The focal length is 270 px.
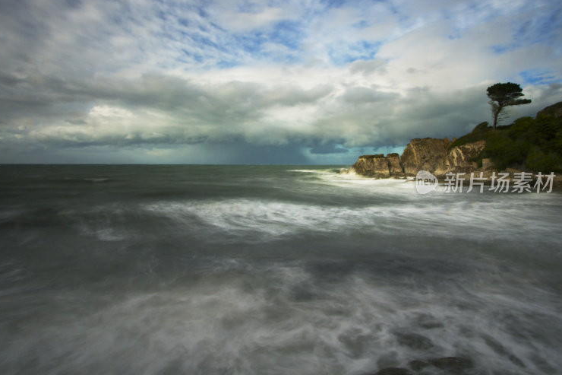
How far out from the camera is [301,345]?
10.0 feet

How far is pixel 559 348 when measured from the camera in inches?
119

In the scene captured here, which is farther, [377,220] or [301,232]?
[377,220]

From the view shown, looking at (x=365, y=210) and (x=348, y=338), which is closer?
(x=348, y=338)

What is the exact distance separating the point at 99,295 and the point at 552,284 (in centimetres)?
762

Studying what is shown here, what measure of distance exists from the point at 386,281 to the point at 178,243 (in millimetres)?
5383

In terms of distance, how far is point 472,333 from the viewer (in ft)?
10.7

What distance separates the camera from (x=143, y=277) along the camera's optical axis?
5.11 metres

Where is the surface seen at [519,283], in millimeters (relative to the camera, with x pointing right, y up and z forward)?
(4191, -1680, 4802)

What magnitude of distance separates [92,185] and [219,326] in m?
31.2

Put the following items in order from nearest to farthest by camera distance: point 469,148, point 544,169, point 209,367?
1. point 209,367
2. point 544,169
3. point 469,148

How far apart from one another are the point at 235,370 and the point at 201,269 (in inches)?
118

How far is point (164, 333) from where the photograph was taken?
131 inches

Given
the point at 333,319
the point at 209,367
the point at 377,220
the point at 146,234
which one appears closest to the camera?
the point at 209,367

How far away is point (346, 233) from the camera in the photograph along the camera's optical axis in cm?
843

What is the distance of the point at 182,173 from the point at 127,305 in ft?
211

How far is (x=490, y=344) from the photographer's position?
3.06m

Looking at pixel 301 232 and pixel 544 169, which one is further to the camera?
pixel 544 169

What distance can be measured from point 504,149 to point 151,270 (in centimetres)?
2843

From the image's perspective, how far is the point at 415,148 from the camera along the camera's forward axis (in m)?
34.3

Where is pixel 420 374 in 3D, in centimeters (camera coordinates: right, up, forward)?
(133, -178, 262)

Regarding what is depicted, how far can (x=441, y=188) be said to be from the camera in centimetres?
2270

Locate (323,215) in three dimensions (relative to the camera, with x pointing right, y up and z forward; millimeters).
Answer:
(1804, -1205, 11624)
